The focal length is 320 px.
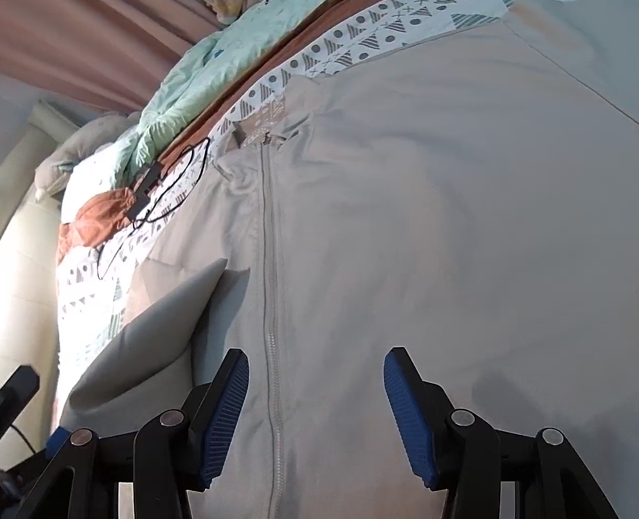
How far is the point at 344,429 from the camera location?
167mm

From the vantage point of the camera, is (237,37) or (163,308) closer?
(163,308)

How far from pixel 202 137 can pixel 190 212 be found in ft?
0.860

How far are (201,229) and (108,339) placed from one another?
31.5 centimetres

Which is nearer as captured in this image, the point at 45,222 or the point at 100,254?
the point at 100,254

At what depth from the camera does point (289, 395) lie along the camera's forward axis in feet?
0.667

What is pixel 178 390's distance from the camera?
256mm

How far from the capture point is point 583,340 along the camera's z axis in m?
0.110

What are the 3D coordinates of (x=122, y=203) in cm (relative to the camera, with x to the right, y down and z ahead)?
(-58.9, -17.6, 82.9)

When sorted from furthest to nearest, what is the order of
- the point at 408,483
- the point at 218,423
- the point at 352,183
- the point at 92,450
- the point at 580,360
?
the point at 352,183
the point at 408,483
the point at 580,360
the point at 218,423
the point at 92,450

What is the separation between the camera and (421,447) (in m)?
0.070

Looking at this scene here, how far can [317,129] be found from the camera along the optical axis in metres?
0.339

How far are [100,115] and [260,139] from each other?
1.428 m

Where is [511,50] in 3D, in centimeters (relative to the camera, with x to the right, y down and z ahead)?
(18.5, -20.3, 22.0)

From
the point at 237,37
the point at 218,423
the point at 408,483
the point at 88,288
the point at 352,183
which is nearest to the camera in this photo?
the point at 218,423

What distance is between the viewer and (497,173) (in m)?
0.184

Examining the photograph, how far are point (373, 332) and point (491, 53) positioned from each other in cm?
28.4

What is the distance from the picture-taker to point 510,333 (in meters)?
0.138

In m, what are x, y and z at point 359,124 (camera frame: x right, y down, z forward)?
(0.040, -0.133, 0.298)

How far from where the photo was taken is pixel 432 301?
6.93 inches

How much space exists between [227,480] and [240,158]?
37.0 cm

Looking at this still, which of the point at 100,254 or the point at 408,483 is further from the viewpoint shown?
the point at 100,254

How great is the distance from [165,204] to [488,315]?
0.592 m
